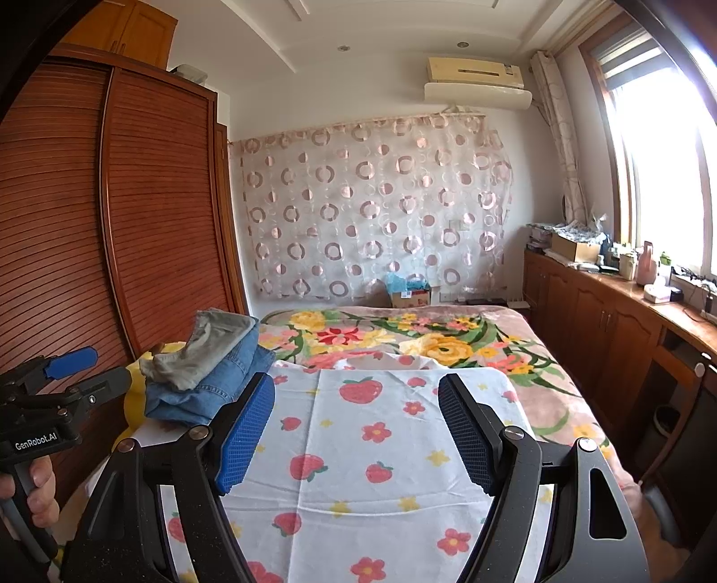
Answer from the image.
Compared with the spot at [266, 262], is the spot at [464, 343] farther from the camera?
no
Estimate, in the real 3D scene, the distance from the sheet located at [371, 472] to the spot at [364, 89]. No need to be exact.
Estimated: 8 feet.
How much is the distance from the spot at [340, 298] to the spot at [292, 145]? No need to be exact.
About 4 feet, straight-line.
